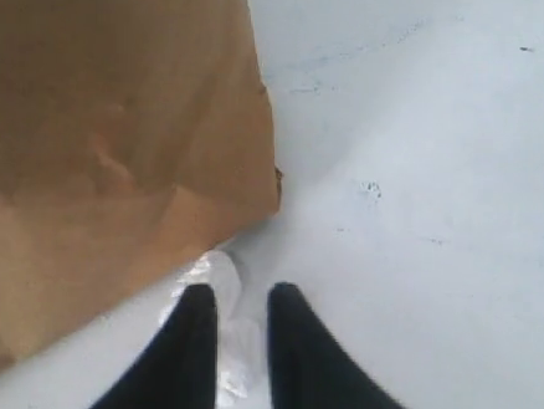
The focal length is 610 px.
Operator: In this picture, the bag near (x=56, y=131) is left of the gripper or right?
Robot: Left
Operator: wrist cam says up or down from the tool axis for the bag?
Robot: Up
